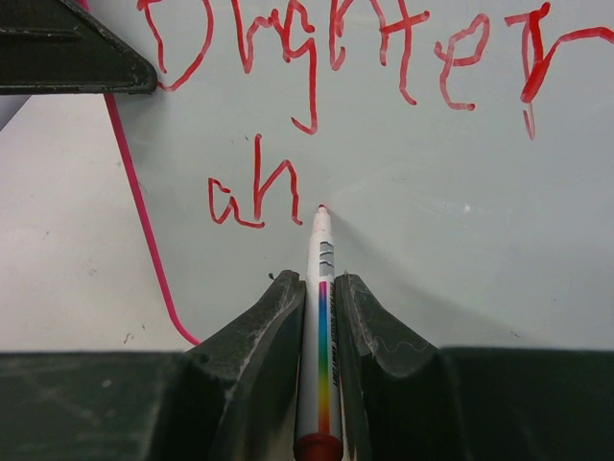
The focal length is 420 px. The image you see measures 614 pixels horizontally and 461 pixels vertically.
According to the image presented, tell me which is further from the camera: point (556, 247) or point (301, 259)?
point (301, 259)

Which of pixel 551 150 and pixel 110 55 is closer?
pixel 551 150

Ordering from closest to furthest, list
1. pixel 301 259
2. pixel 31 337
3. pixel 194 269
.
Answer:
1. pixel 301 259
2. pixel 194 269
3. pixel 31 337

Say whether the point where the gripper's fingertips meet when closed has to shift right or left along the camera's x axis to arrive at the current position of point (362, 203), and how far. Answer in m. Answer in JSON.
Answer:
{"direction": "right", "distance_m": 0.021}

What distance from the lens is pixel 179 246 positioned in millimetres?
253

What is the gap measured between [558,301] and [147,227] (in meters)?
0.223

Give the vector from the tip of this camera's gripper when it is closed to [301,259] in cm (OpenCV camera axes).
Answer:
(-0.7, -0.3, 6.9)

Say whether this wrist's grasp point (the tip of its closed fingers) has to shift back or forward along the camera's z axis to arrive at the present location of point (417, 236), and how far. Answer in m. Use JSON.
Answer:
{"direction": "forward", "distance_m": 0.034}

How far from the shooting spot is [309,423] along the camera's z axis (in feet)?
0.300

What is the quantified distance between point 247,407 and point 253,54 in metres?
0.166

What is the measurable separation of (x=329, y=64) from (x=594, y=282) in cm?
13.8

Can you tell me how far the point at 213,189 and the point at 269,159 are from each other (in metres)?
0.040

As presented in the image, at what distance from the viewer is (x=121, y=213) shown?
0.403 metres

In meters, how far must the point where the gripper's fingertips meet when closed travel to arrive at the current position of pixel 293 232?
0.066

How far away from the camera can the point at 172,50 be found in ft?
0.643

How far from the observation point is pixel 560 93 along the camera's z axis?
0.139 m

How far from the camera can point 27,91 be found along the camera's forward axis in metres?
0.182

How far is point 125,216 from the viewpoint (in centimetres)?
39.9

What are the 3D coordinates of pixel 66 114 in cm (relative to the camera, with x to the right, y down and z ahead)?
(-28.4, -13.7, 50.4)

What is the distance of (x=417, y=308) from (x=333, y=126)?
0.095 meters

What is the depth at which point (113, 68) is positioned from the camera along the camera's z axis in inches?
7.70

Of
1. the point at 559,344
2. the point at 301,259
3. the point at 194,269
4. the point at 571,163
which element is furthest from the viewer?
the point at 194,269

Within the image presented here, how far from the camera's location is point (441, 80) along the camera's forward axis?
153mm

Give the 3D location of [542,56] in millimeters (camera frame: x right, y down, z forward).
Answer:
(80, -59, 136)

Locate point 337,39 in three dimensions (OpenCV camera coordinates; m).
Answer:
(0.012, -0.075, 0.164)

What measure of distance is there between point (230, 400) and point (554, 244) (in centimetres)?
15.7

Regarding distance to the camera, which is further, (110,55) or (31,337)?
(31,337)
